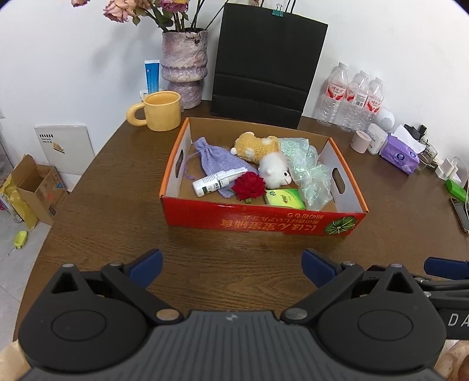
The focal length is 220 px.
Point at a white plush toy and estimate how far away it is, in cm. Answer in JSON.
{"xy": [274, 171], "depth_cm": 39.7}
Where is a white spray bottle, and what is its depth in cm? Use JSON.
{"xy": [218, 183], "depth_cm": 37.4}
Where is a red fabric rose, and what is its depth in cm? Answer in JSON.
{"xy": [249, 185], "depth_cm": 38.2}
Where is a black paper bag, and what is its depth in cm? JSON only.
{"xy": [264, 64], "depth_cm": 47.5}
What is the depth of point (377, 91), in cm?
53.7
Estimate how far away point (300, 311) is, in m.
0.06
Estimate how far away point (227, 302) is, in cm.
27.4
